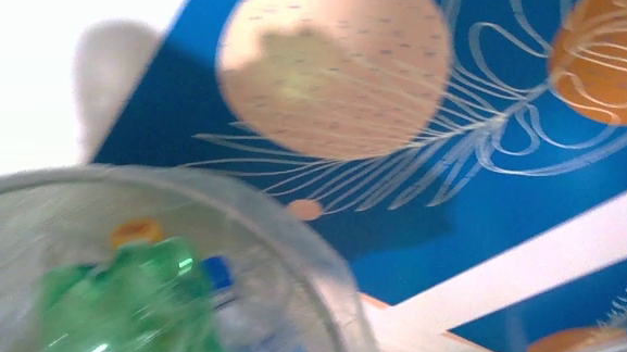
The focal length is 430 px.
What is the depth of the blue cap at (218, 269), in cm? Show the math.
Physical size ~ 1.9 cm
Endpoints: (212, 257), (227, 288)
Apparent size = sqrt((227 - 212)**2 + (288 - 257)**2) = 34 px
Depth = focal length * physical size / apparent size = 430 * 1.9 / 34 = 24.0 cm
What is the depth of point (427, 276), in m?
0.551
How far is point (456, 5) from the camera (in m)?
0.282
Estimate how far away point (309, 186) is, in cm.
41.5
